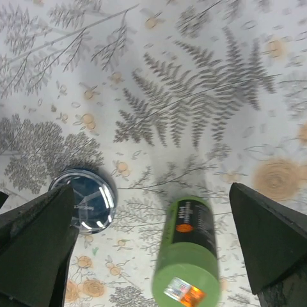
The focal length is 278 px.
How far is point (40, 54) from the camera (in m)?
0.27
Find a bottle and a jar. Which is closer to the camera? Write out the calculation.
Bottle: pixel (187, 250), depth ~ 19.9 cm
Jar: pixel (84, 199), depth ~ 29.6 cm
Comparison: 19.9 < 29.6
Answer: bottle
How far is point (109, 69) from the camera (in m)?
0.26
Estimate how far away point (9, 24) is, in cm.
26.2
